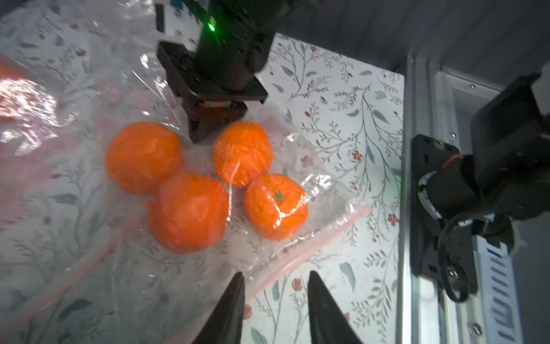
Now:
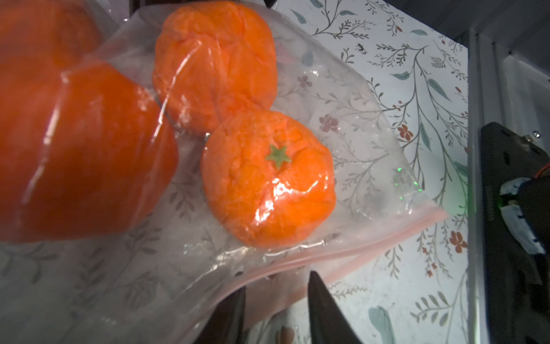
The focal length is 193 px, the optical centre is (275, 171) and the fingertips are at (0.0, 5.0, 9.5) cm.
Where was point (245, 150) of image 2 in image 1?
[264, 196]
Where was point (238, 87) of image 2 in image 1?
[253, 166]
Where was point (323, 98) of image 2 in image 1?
[301, 145]
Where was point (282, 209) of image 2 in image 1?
[283, 221]
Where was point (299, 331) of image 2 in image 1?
[303, 279]
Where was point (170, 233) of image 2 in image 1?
[231, 242]
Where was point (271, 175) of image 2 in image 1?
[275, 208]
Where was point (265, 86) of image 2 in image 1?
[266, 160]
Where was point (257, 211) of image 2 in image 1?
[273, 223]
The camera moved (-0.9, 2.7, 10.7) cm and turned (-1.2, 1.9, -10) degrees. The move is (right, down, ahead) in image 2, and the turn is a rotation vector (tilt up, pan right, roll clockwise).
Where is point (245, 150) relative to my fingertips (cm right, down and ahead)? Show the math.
Match in image 1: (264, 196)
Lens distortion: small, but non-square pixels can throw off triangulation
Estimated depth ≈ 8.5 cm
Right of the camera = (x - centre x) × depth / focal length = (245 - 275) × 8.5 / 193 = -1.3 cm
Down from the camera = (y - centre y) × depth / focal length = (150 - 171) × 8.5 / 193 = -0.9 cm
Offset = (right, down, depth) - fingertips = (-1.3, -0.9, 8.5) - (0.0, 5.0, 9.5) = (-1.3, -5.9, -1.0) cm
Between the fingers? no
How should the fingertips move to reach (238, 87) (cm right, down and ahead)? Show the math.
Match in image 1: (253, 166)
Lens distortion: small
Corrected for the turn = (253, 166) rotated by (1.2, -1.9, 10) degrees = (248, 158)
Disparity in y = 158 - 87 = 71 px
Pixels from centre = 158 - 171 = -13 px
Depth = (focal length × move down - pixels from centre × move ahead) / disparity = (193 × 2.7 - (-13) × 10.7) / 71 = (521.1 - (-139.1)) / 71 = 660.2 / 71 = 9.3 cm
Right of the camera ≈ -1.8 cm
Down from the camera ≈ -3.8 cm
Offset = (right, down, depth) - fingertips = (-1.8, -3.8, 9.3) - (0.0, 5.0, 9.5) = (-1.8, -8.8, -0.2) cm
Between the fingers? no
